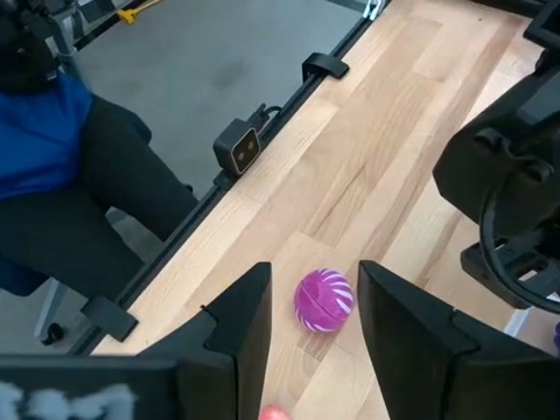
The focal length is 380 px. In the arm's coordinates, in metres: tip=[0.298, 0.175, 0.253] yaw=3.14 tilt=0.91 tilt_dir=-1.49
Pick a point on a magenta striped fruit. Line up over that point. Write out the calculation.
Magenta striped fruit: at (323, 300)
Going straight down, the gripper lands at: (318, 386)
Error right in the picture ≈ 0.009 m
Error up in the picture ≈ 0.062 m
Picture right, in the arm's axes = (cos(yaw), sin(yaw)) = (cos(3.14), sin(3.14)) = (-1.000, 0.002)
Picture up, in the arm's axes = (-sin(yaw), cos(yaw)) = (-0.002, -1.000)
Move = error right * picture right + error up * picture up = 0.009 * (-1.000, 0.002) + 0.062 * (-0.002, -1.000) = (-0.009, -0.062) m
Goal = tip + move = (0.298, 0.175) + (-0.009, -0.062) = (0.289, 0.113) m
Distance to move = sqrt((-0.009)^2 + (-0.062)^2) = 0.063 m
Already lined up (within 0.02 m)? 0.063 >= 0.02, so no
